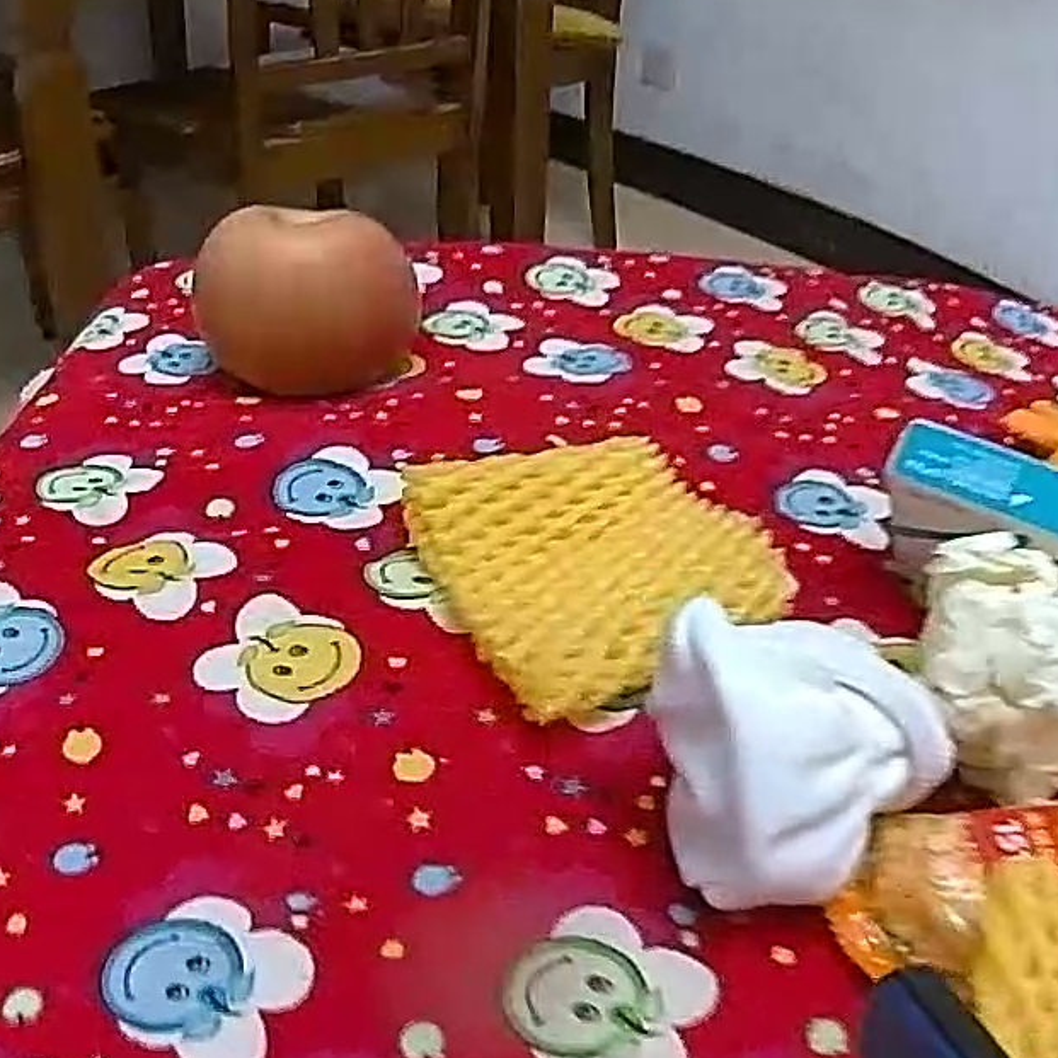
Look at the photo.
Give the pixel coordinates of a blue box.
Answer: 1057,506
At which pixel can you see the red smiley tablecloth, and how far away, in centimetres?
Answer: 273,873, 20.3 cm
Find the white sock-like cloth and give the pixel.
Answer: 784,753
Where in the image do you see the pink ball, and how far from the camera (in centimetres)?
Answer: I'd need a view that shows the pink ball, and this one doesn't.
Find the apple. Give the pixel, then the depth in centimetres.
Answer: 307,302, 31.8 cm
